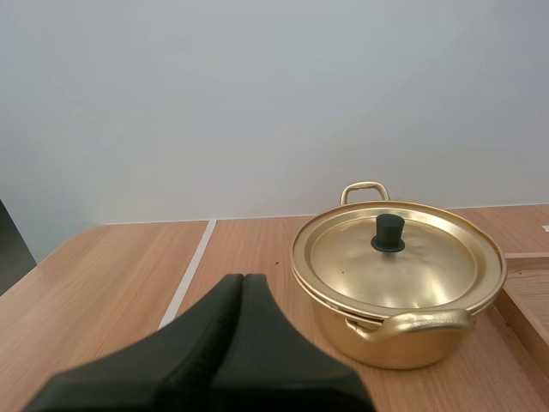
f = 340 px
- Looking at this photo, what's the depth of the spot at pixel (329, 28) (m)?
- 0.386 metres
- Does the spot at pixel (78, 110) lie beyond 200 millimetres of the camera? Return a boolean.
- true
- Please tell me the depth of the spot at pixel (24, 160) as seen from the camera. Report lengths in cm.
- 48.4 centimetres
